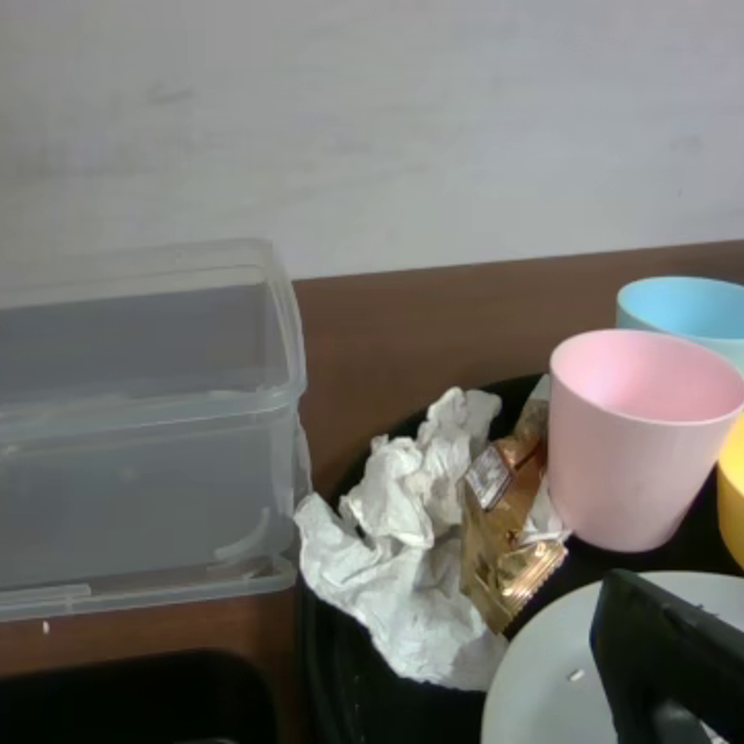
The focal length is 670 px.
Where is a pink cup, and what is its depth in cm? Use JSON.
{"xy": [625, 474], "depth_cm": 28.5}
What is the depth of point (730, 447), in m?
0.31
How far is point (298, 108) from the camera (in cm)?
55.2
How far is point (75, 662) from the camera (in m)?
0.29
